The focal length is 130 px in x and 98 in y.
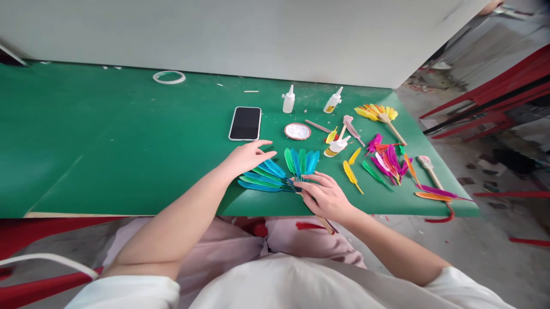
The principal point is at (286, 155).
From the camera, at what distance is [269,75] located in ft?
1.680

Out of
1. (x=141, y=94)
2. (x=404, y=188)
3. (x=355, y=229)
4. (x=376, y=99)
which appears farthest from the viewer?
(x=376, y=99)

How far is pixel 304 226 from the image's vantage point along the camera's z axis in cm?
31.1

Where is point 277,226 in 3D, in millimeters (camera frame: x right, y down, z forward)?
(-21, 229, 325)

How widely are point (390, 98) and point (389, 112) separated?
0.404 ft

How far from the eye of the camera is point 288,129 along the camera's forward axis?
38.0 cm

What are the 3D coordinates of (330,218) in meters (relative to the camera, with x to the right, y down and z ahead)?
(0.078, 0.147, 0.236)

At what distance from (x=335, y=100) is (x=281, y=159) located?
278mm

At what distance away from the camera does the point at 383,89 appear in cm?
55.0

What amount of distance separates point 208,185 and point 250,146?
4.44 inches

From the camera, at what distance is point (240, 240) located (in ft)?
1.091

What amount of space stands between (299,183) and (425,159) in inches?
15.15

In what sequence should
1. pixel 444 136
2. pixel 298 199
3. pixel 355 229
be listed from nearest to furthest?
pixel 355 229 < pixel 298 199 < pixel 444 136

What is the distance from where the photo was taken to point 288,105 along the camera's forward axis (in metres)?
0.388

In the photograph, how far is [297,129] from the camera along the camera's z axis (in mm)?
384

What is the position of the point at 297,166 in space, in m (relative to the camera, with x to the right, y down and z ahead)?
(0.027, 0.034, 0.313)

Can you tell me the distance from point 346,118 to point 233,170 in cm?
39.1

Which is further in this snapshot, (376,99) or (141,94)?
(376,99)

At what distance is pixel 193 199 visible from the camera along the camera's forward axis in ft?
0.651

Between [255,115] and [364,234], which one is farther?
[255,115]

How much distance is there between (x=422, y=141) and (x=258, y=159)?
1.623 ft

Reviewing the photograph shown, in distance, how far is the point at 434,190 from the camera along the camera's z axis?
1.061 feet

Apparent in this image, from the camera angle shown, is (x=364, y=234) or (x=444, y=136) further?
(x=444, y=136)
